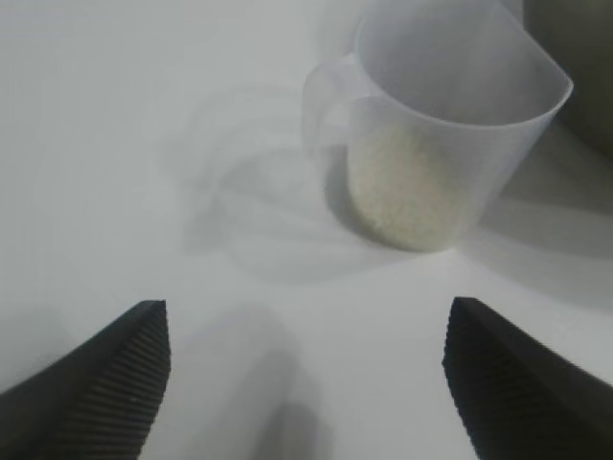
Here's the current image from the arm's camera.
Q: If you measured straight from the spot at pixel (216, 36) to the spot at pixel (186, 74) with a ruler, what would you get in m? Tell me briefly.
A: Just about 0.037 meters.
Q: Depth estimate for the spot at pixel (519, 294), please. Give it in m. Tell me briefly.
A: Looks like 0.202 meters.
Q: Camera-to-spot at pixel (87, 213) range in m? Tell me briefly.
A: Maybe 0.220 meters.
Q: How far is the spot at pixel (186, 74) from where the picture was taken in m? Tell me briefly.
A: Roughly 0.276 meters from the viewpoint.
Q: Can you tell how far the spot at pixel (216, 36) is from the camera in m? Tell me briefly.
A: Roughly 0.296 meters from the viewpoint.
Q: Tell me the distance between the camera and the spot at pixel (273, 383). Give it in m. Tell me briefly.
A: The spot at pixel (273, 383) sits about 0.177 meters away.
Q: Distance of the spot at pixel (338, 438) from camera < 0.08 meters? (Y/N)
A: N.
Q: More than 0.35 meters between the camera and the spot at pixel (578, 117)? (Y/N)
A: N.
